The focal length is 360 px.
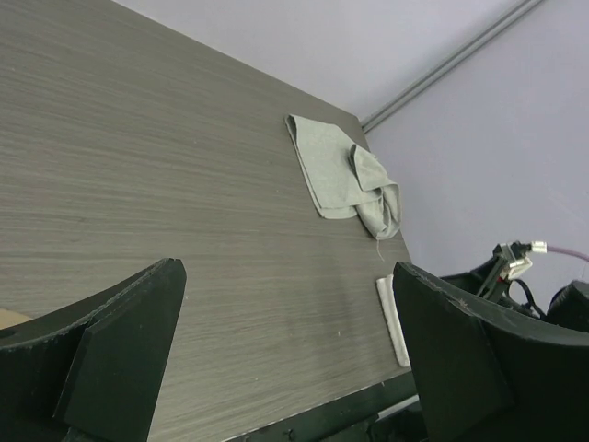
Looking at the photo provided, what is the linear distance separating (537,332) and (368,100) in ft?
3.43

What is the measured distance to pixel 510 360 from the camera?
0.07 meters

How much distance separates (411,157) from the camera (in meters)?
1.00

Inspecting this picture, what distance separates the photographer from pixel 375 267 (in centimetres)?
78.9

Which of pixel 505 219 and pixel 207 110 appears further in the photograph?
pixel 505 219

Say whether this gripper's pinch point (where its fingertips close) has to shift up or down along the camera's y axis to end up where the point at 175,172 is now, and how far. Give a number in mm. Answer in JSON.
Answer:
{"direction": "up", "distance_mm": 94}

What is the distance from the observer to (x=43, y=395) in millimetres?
66

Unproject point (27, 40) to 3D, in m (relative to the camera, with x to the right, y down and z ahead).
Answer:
(-0.353, -0.239, 0.470)

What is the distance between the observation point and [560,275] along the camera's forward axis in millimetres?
734

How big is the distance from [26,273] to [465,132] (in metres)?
0.93

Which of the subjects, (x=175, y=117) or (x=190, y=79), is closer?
(x=175, y=117)

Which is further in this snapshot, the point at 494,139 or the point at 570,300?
the point at 494,139

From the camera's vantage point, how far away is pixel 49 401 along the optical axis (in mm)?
67

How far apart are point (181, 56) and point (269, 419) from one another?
0.62m

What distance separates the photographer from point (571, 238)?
72.8 centimetres

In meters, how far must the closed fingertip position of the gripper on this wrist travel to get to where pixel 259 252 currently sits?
0.44

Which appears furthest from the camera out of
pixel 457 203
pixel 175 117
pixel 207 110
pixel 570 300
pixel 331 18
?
pixel 457 203

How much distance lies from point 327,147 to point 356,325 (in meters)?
0.42

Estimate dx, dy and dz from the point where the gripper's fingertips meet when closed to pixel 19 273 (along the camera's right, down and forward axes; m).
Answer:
(-0.272, 0.032, 0.208)

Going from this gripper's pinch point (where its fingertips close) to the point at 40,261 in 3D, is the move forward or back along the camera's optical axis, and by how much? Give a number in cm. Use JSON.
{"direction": "forward", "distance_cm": 22.3}

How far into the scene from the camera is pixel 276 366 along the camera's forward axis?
511 mm

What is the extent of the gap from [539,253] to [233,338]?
67.5cm

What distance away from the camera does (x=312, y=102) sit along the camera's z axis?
93.4cm

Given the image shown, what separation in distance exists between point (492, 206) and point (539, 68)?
31.8 cm

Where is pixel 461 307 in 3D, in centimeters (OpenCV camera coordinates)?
(4.3, 2.2, 9.3)

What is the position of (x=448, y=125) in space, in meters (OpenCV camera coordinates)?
(0.398, -0.253, 0.933)

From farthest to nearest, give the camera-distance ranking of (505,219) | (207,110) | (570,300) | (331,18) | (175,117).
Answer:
(505,219), (331,18), (207,110), (175,117), (570,300)
